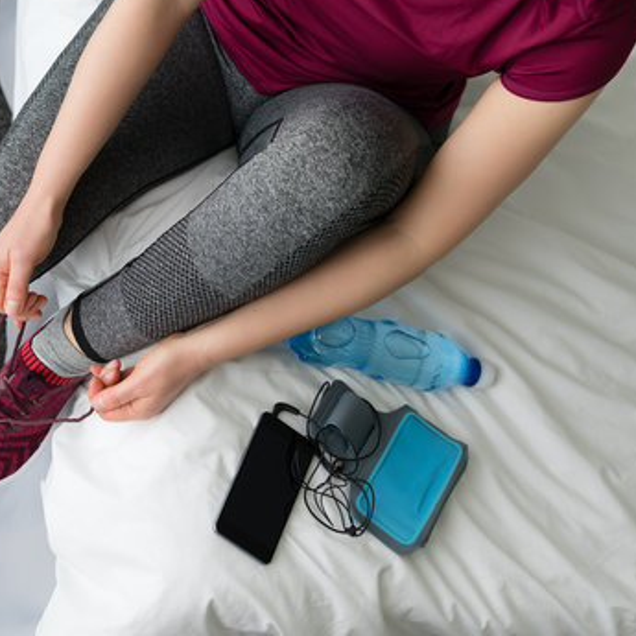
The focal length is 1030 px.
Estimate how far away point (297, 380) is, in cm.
99.2
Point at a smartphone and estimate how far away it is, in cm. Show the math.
Location: (264, 487)
Edge pixels: (244, 550), (286, 424)
Size in pixels = √((286 − 244)² + (550 − 424)²) = 133 px
Real size ≈ 12.0 cm
Distance = focal length × real size / size in pixels = 1030 × 12.0 / 133 = 92.9 cm
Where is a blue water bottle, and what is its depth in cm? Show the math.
Location: (393, 354)
Edge pixels: (292, 338), (493, 373)
Size in pixels = √((493 − 292)² + (373 − 338)²) = 204 px
Real size ≈ 20.3 cm
Distance = focal length × real size / size in pixels = 1030 × 20.3 / 204 = 102.5 cm
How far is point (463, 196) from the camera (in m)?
0.917
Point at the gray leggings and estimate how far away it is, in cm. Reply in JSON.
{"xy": [209, 247], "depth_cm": 88.7}
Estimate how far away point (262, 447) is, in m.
0.944
